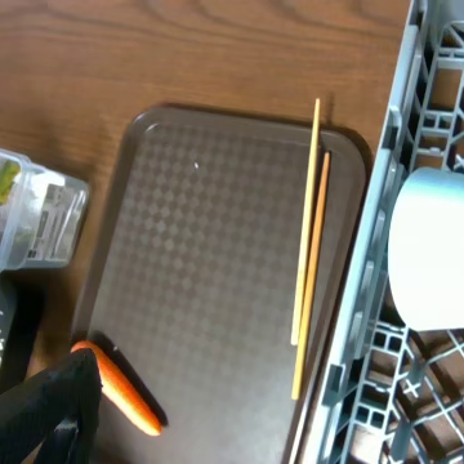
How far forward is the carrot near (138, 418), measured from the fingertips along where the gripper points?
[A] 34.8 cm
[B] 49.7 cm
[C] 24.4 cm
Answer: C
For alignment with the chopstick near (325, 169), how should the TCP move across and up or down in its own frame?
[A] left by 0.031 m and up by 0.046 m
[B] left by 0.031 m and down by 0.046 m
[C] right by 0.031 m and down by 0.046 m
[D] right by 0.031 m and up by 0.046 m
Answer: C
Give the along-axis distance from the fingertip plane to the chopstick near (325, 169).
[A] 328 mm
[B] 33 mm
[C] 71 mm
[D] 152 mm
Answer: A
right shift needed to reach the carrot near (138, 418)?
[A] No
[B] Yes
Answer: A
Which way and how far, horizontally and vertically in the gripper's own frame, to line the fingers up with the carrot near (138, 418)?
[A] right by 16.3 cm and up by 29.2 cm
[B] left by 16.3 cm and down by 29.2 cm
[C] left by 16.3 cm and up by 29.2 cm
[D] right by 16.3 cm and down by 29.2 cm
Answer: B
